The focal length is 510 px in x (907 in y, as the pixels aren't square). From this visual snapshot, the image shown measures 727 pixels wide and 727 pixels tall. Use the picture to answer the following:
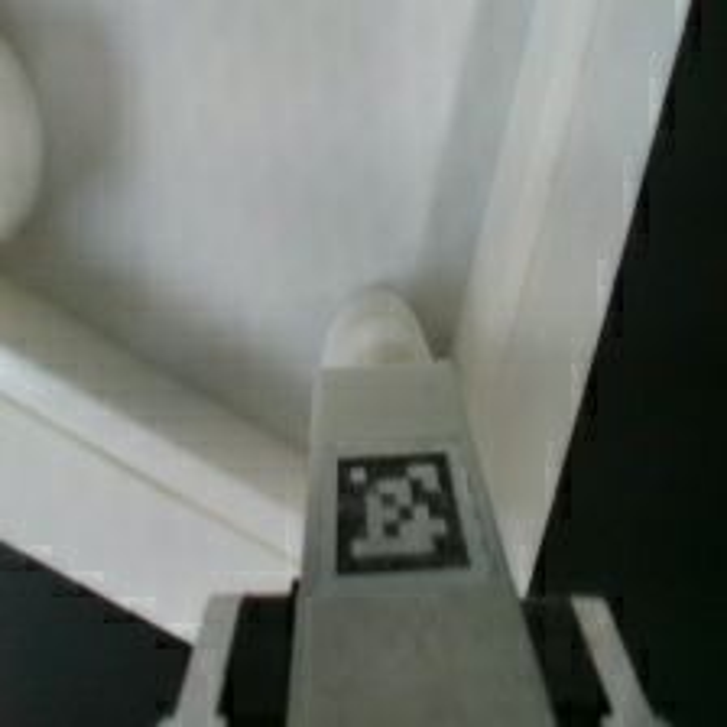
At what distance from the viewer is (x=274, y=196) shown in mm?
143

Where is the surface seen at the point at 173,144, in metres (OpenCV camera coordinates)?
(-0.053, -0.033, 0.140)

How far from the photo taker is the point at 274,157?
14.2 centimetres

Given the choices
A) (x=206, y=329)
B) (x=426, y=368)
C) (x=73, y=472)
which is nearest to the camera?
(x=426, y=368)

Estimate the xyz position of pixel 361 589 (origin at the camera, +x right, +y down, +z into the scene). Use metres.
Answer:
(-0.001, 0.016, 0.064)

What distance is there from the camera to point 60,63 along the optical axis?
13.5cm

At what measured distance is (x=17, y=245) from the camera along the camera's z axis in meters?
0.141

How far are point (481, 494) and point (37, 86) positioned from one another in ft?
0.431

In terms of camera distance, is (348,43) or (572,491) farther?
(572,491)

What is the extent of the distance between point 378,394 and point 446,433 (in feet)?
0.047

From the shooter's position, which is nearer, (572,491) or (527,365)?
(527,365)

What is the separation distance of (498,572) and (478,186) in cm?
9.3

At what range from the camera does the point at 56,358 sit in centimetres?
12.8

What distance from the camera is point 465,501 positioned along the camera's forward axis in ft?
0.244

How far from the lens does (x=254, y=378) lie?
15.0 cm

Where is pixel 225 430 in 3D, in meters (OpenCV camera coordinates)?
(-0.040, 0.011, 0.142)

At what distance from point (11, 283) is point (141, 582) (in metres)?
0.061

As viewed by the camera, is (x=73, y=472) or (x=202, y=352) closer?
(x=73, y=472)

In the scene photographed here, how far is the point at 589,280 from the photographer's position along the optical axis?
127 millimetres

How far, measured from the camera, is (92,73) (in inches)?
5.37

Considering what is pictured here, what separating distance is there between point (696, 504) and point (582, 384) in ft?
0.219

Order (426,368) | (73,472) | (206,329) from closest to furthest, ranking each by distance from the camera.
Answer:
(426,368) < (73,472) < (206,329)

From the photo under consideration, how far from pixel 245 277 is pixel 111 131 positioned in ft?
0.134
